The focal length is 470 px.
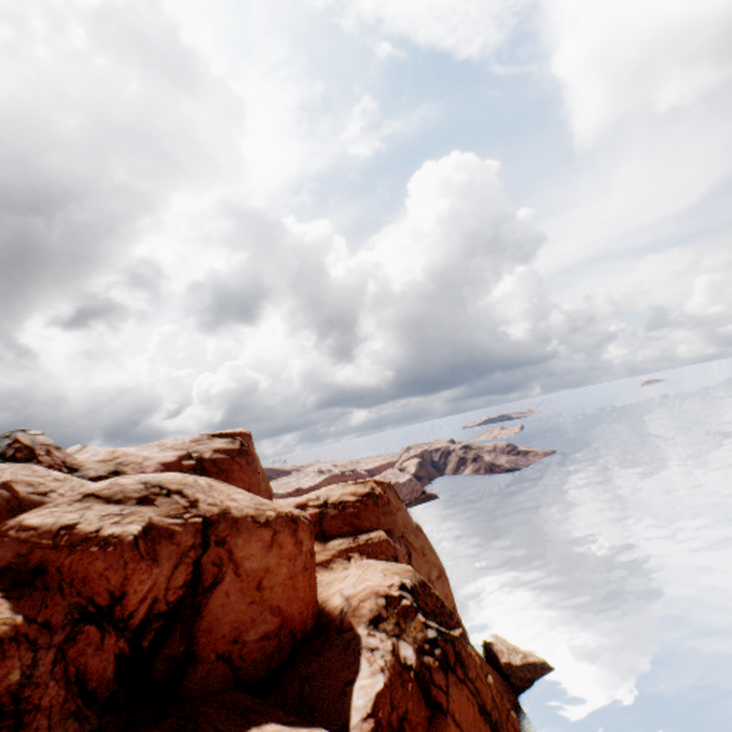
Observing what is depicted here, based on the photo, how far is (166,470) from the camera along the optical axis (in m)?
33.1

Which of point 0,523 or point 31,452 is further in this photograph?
point 31,452

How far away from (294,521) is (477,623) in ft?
119

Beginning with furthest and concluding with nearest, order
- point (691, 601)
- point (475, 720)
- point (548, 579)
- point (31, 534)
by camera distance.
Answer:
1. point (548, 579)
2. point (691, 601)
3. point (475, 720)
4. point (31, 534)

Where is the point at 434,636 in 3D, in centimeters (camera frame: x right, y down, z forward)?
(414, 1660, 2850)

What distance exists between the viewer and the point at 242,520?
2879cm

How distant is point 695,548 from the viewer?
204 ft

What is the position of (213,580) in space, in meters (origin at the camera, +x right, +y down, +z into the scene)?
(-8.59, 12.19, 26.31)

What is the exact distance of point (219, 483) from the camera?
34.0 metres

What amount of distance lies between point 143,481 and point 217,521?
506cm

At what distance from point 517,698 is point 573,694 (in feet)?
15.4

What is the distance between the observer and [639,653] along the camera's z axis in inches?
1706

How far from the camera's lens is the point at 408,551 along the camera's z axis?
168ft

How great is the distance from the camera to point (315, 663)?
26.8 metres

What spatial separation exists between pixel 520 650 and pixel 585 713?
1046 centimetres

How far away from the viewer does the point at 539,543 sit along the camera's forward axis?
76.5 m

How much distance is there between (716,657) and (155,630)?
4571cm

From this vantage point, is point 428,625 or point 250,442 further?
point 250,442

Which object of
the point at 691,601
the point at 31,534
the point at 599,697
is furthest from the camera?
the point at 691,601

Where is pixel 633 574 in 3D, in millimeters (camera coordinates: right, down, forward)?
(33314, 26345, 58677)

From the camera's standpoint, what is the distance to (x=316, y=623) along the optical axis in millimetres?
30725

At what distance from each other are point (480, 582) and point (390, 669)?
4707cm

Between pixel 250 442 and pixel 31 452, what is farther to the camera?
pixel 250 442
